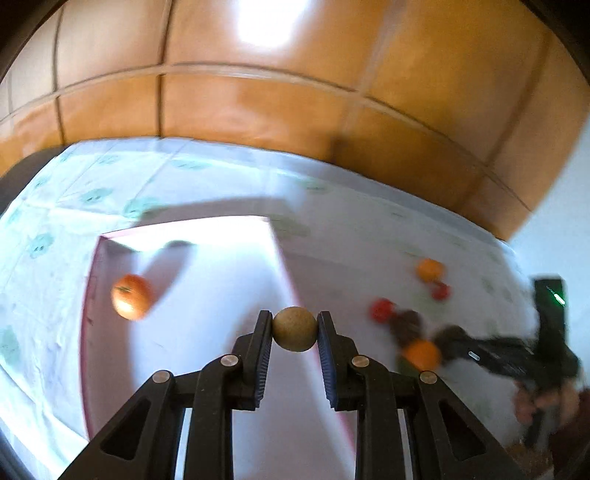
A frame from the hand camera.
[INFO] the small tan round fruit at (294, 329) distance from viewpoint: 105 millimeters
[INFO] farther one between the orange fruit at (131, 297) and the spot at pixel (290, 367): The spot at pixel (290, 367)
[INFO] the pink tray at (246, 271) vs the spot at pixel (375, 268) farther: The spot at pixel (375, 268)
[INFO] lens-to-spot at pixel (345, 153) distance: 419 millimeters
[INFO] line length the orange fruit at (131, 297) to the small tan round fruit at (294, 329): 131 millimeters
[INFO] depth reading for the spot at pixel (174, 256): 209 millimeters
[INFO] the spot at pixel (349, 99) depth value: 331 millimeters
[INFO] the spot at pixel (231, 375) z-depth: 69 millimeters
